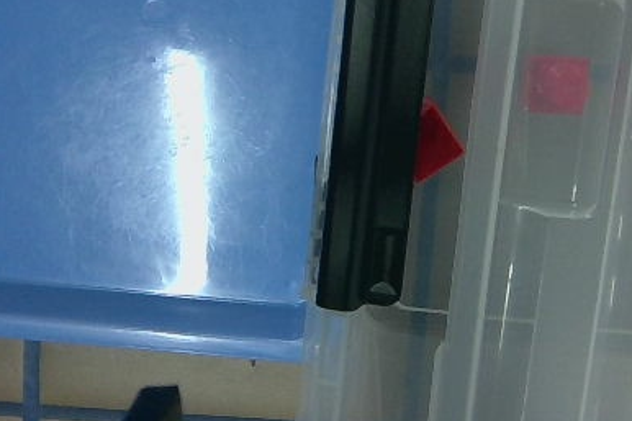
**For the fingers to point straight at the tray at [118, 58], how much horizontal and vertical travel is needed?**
15.2 centimetres left / 6.4 centimetres up

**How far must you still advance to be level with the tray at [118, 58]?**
29.6 centimetres

